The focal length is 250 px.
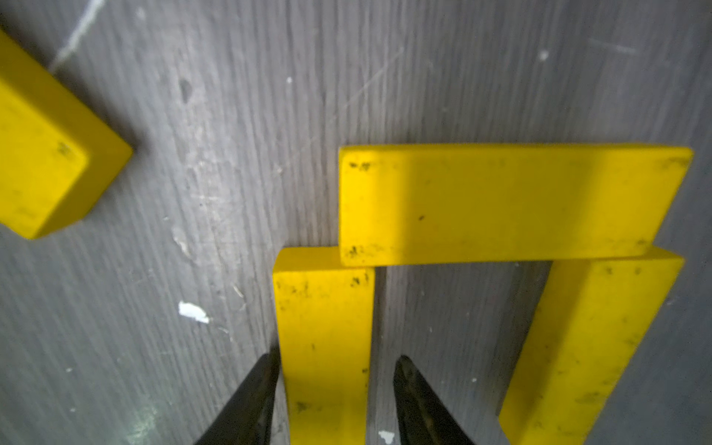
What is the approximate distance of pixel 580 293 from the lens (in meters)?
0.080

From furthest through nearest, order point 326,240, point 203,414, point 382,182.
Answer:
point 203,414, point 326,240, point 382,182

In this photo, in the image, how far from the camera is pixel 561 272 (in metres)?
0.086

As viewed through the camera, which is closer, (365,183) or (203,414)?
(365,183)

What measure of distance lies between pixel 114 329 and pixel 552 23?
0.161m

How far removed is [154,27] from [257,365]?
94mm

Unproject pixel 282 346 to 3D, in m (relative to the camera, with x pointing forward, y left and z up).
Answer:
(0.077, 0.020, -0.035)

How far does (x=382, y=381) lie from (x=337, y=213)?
0.072 m

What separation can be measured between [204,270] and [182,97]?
1.91 inches

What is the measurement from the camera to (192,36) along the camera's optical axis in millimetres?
61

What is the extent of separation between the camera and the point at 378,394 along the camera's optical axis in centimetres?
10.7

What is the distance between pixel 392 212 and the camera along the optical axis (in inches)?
2.49

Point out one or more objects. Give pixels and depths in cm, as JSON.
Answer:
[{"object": "cross bar", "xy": [501, 204], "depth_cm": 6.3}]

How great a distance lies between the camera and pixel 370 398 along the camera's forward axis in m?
0.108

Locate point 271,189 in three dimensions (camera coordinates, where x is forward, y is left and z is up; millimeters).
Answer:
(75, 23, 10)

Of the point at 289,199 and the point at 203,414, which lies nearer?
the point at 289,199

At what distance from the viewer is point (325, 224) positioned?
0.080 m

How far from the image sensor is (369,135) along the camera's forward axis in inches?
2.81
